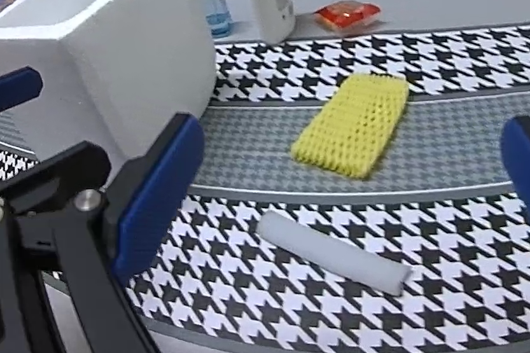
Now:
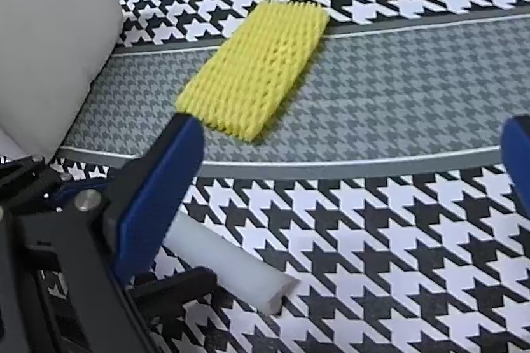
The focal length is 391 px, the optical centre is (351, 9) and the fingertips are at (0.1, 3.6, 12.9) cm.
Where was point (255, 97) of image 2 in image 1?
[365, 145]
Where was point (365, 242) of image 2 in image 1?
[458, 241]
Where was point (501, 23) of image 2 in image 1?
out of view
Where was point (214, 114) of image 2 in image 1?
[331, 157]
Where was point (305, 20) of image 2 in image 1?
[393, 89]
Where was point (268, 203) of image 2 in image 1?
[381, 220]
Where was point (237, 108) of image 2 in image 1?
[351, 152]
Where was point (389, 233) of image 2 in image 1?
[474, 234]
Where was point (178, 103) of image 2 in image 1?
[295, 149]
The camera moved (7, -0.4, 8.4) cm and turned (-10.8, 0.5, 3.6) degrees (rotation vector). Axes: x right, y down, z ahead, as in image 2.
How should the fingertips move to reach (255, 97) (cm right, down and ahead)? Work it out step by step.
Same point in image 1: (365, 145)
Lens distortion: small
With the camera's turn undone = (365, 145) rotated by (10.8, -0.5, -3.6) degrees = (367, 66)
Parallax in x = 367 − 255 = 112 px
Pixels from centre = 367 − 351 = 16 px
Depth = (focal length × move right − pixels from centre × move ahead) / parallax = (391 × 7 − 16 × 8.4) / 112 = (2737 − 134.4) / 112 = 2602.6 / 112 = 23.2 cm
Right of the camera ≈ -6.0 cm
Down from the camera ≈ 5.5 cm
Offset = (right, down, depth) − fingertips = (-6.0, 5.5, 23.2) − (0.1, 3.6, 12.9) = (-6.1, 1.9, 10.3) cm
Between the fingers? no
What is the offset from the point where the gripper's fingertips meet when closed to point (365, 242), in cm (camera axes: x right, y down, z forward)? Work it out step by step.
Same point in image 1: (458, 241)
Lens distortion: too large to triangulate
Depth ≈ 15.9 cm
Right of the camera ≈ 0.6 cm
Down from the camera ≈ 10.8 cm
Offset = (right, down, depth) − fingertips = (0.6, 10.8, 15.9) − (0.1, 3.6, 12.9) = (0.5, 7.2, 3.0) cm
Between the fingers? no
